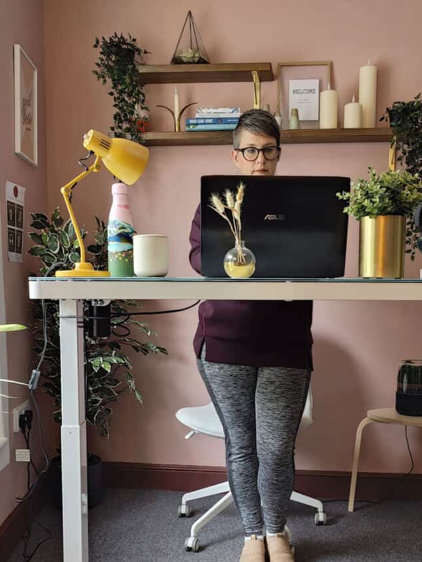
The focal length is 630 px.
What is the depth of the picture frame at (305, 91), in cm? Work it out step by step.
Edges: (305, 61), (305, 129)
Actual size ≈ 32.0 cm
Size in pixels = 129 − 61 = 68 px
Distance from the camera = focal length × actual size / size in pixels = 630 × 32.0 / 68 = 296.5 cm
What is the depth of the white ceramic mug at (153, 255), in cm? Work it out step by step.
Edges: (150, 234), (150, 277)
Actual size ≈ 10.9 cm
Size in pixels = 277 − 234 = 43 px
Distance from the camera = focal length × actual size / size in pixels = 630 × 10.9 / 43 = 159.7 cm
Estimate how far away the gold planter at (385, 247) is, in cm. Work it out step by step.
Edges: (382, 215), (382, 278)
Actual size ≈ 16.2 cm
Size in pixels = 278 − 215 = 63 px
Distance from the camera = focal length × actual size / size in pixels = 630 × 16.2 / 63 = 162.0 cm
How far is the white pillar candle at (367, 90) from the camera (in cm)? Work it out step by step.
Edges: (369, 61), (369, 128)
Actual size ≈ 30.1 cm
Size in pixels = 128 − 61 = 67 px
Distance from the camera = focal length × actual size / size in pixels = 630 × 30.1 / 67 = 283.0 cm
